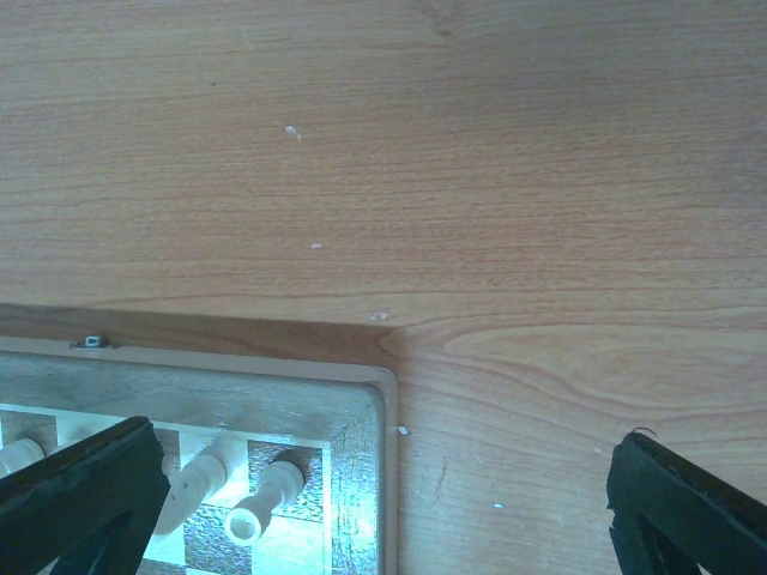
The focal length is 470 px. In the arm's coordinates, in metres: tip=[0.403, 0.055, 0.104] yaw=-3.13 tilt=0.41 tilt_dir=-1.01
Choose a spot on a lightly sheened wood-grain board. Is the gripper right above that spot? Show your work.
Lightly sheened wood-grain board: pixel (512, 215)
Going straight down, the gripper lands at: (442, 349)
Gap right in the picture ~ 0.025 m
Gap up in the picture ~ 0.052 m
Picture right, in the arm's axes = (cos(yaw), sin(yaw)) = (cos(-3.13), sin(-3.13)) = (-1.000, -0.012)
Picture up, in the arm's axes = (-sin(yaw), cos(yaw)) = (0.012, -1.000)
Move = gap right * picture right + gap up * picture up = 0.025 * (-1.000, -0.012) + 0.052 * (0.012, -1.000) = (-0.024, -0.052) m
Goal = tip + move = (0.403, 0.055) + (-0.024, -0.052) = (0.379, 0.003) m
Distance to move = sqrt((-0.024)**2 + (-0.052)**2) = 0.057 m
Lined up (within 0.02 m)? 0.057 >= 0.02, so no
